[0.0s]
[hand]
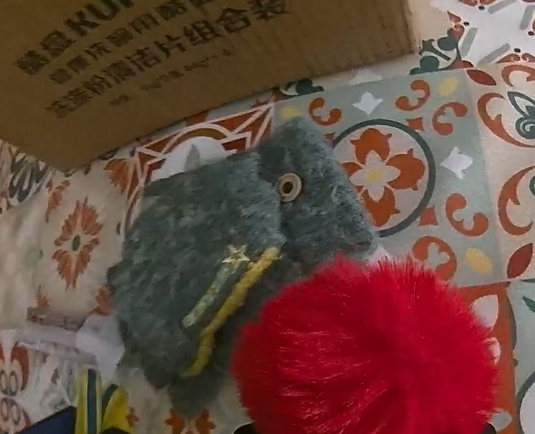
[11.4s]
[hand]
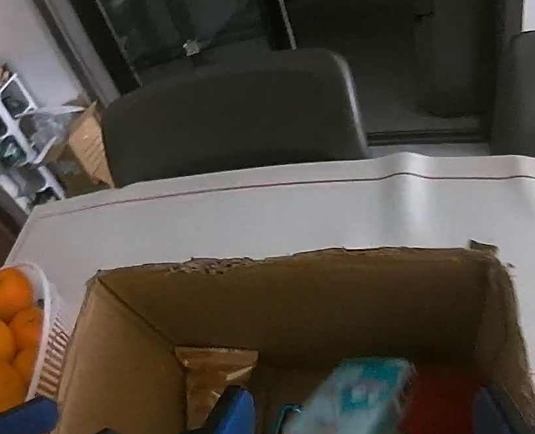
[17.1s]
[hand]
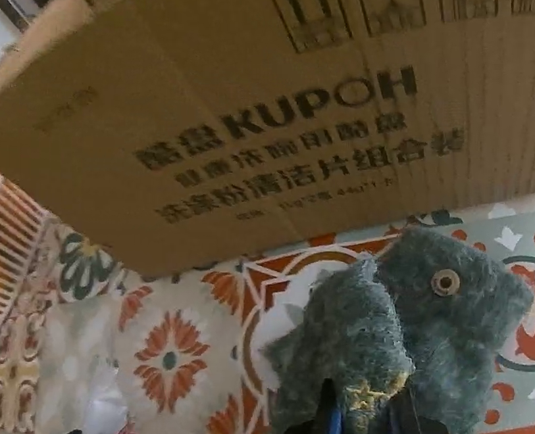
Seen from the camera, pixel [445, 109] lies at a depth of 0.129m.
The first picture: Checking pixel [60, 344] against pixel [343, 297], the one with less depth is pixel [343, 297].
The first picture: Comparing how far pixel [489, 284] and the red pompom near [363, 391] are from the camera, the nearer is the red pompom near [363, 391].
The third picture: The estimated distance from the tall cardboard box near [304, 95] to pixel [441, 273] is 0.075m.
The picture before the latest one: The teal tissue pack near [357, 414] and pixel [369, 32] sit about 2.450m from each other.
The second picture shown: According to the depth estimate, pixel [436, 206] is 0.374m from the camera.
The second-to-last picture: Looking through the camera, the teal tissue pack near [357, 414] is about 0.197m away.
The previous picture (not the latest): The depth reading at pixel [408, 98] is 1.673m.
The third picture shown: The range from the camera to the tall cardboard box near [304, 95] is 0.128m.
